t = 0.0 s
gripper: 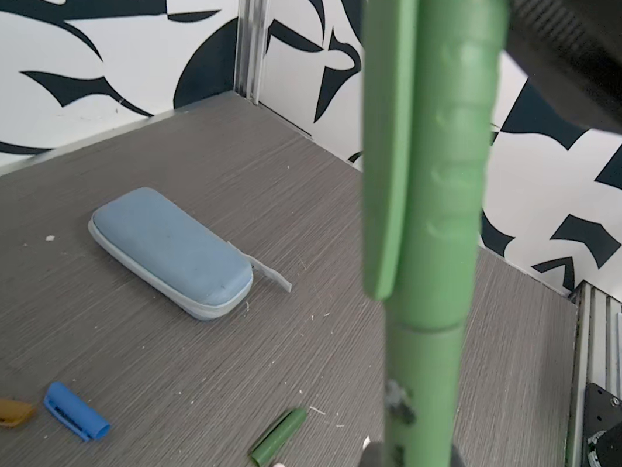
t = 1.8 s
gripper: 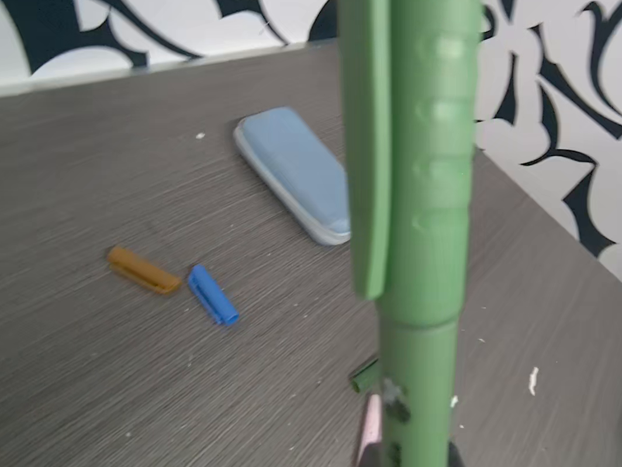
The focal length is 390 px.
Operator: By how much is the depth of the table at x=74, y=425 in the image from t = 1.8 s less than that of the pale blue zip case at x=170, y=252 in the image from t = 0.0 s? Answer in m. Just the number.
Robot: 0.149
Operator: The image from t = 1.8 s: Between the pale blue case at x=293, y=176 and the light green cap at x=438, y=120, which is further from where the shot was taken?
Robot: pale blue case
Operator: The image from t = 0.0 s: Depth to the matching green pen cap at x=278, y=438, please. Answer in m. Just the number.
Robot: 0.365
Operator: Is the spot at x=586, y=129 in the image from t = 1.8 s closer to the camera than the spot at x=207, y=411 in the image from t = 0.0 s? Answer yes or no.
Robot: no
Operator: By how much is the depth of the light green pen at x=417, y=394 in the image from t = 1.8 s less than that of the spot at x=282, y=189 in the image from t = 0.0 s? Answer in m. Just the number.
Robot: 0.569
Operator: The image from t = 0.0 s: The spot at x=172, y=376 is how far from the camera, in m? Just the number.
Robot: 0.403
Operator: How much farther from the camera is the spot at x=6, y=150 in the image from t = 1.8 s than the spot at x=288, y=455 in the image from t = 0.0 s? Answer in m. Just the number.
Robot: 0.060
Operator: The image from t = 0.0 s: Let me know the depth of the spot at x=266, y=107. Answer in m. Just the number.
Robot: 0.849
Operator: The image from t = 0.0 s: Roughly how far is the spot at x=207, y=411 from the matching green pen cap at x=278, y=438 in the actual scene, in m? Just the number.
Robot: 0.069
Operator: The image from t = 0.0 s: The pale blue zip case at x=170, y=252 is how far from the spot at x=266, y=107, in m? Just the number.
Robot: 0.476
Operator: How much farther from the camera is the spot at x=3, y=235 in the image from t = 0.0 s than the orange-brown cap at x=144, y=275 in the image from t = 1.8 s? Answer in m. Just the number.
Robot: 0.116
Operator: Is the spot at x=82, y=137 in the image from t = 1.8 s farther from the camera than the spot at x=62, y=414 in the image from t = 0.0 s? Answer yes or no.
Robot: yes
